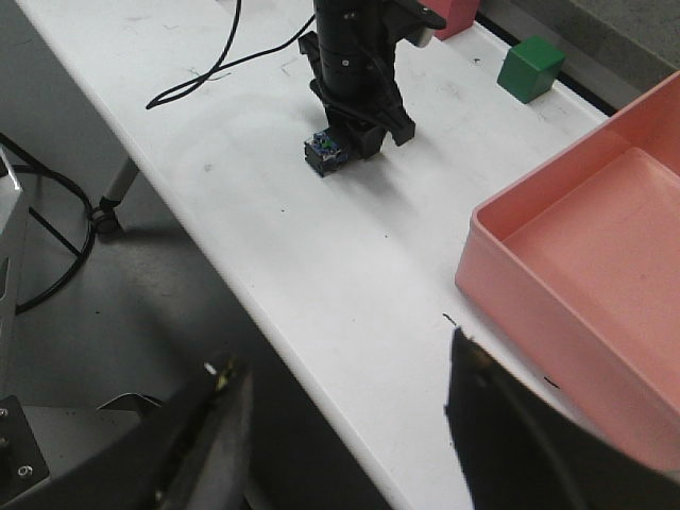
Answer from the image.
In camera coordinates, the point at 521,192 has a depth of 44.8 centimetres.
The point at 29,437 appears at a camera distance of 38.5 centimetres.
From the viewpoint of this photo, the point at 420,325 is 46.1 centimetres away.
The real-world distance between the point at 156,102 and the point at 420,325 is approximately 37.6 centimetres.
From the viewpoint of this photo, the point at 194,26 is 66.3 centimetres away.
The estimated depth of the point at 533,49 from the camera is 60.1 centimetres.
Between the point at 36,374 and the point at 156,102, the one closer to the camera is the point at 156,102.
